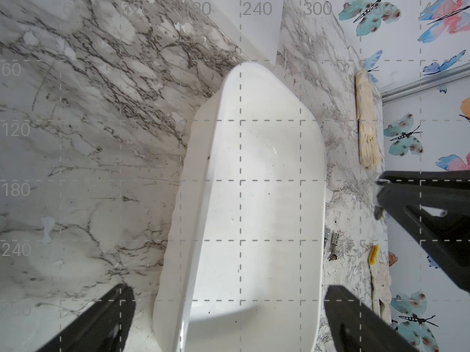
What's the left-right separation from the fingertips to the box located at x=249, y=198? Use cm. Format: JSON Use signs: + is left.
{"left_cm": -2.6}
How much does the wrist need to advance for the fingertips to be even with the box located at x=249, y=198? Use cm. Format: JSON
{"estimate_cm": 14.7}
